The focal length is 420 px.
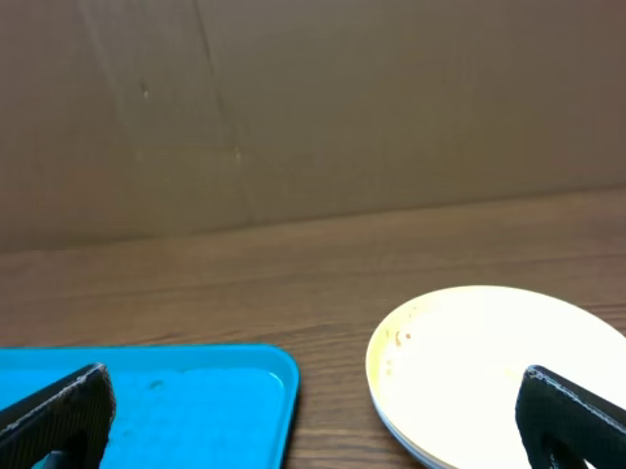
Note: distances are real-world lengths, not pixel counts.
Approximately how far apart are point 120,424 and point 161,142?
1.318ft

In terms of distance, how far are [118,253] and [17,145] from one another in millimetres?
218

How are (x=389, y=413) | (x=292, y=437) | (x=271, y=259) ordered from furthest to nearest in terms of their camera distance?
(x=271, y=259) > (x=292, y=437) > (x=389, y=413)

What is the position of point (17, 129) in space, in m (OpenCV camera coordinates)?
(-0.437, -0.155, 0.619)

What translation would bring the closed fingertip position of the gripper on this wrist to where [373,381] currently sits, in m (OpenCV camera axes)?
(0.043, 0.069, 0.204)

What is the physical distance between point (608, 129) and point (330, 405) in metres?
0.53

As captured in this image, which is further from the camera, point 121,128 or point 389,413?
point 121,128

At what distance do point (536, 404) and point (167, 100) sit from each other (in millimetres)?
595

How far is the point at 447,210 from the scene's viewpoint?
602 mm

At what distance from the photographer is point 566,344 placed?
31.1 centimetres

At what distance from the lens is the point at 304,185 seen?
2.054ft

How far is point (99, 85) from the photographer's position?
1.895 ft

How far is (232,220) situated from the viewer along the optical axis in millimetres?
662

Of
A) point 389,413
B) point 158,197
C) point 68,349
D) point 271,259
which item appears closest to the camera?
point 389,413

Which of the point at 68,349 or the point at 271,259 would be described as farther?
the point at 271,259

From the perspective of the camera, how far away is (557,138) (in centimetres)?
57.0

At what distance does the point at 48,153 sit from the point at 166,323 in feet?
1.21

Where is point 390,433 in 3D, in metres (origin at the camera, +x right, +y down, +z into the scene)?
(0.054, 0.138, 0.293)

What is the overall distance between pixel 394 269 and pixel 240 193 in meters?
0.27

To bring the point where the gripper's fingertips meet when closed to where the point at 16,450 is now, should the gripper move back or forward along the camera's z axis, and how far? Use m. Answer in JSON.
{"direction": "back", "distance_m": 0.029}

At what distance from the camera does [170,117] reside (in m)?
0.59

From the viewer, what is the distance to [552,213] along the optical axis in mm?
548

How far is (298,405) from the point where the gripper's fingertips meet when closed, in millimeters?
254

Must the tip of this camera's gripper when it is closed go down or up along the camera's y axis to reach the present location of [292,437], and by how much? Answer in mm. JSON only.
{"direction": "down", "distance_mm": 111}

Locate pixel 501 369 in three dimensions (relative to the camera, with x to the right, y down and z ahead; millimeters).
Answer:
(141, 101, 315)

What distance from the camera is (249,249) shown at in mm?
590
